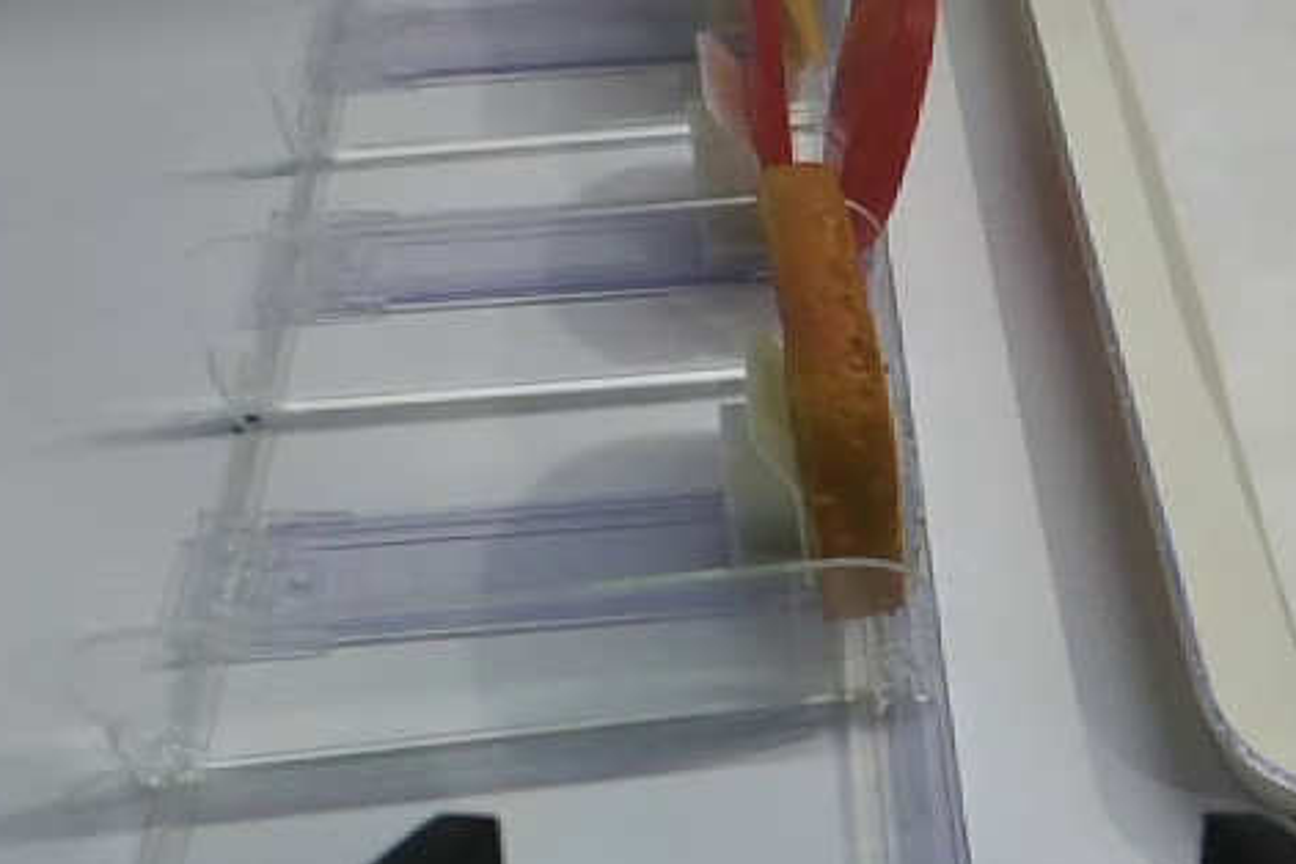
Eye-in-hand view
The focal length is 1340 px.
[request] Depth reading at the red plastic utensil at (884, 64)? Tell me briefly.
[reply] Close to 34.8 cm.
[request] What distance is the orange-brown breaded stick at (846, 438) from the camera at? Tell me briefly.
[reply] Depth: 25.6 cm.
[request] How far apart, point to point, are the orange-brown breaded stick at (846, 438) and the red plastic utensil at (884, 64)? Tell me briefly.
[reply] 14.1 cm or so.
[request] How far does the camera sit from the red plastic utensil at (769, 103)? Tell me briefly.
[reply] Roughly 34.6 cm from the viewpoint.
